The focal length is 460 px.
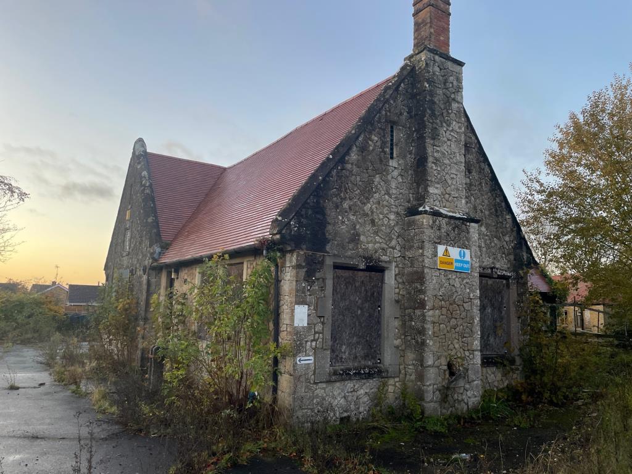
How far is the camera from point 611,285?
13727 mm

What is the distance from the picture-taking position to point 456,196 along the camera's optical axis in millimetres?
10312

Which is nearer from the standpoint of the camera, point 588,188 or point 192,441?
point 192,441

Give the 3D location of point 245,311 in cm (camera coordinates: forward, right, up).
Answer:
(827, -127, -135)

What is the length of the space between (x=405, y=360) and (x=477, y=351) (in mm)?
1778

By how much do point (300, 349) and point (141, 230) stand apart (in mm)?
9370

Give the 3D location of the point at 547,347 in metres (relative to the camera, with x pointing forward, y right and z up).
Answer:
(11.39, 5.73, -2.73)

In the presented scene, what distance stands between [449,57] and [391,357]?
23.0ft

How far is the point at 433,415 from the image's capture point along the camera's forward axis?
8992 mm

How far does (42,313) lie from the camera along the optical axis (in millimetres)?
27922

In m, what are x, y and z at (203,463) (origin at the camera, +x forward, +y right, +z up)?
(6.13, -1.50, -3.02)

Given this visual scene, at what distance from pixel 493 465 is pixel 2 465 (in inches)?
279

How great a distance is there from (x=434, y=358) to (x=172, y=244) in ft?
27.6

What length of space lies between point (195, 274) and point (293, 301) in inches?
174

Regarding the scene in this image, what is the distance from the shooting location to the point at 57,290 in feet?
224

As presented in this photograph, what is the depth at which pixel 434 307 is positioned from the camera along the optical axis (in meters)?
9.36

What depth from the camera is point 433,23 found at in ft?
35.5

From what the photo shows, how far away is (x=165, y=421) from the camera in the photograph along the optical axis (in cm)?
830

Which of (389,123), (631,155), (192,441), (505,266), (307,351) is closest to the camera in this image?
(192,441)

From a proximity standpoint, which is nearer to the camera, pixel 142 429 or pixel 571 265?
pixel 142 429

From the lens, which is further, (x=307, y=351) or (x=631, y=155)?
(x=631, y=155)

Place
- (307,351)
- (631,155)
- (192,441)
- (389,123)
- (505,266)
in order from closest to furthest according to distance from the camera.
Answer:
(192,441) < (307,351) < (389,123) < (505,266) < (631,155)

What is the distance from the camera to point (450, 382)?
368 inches
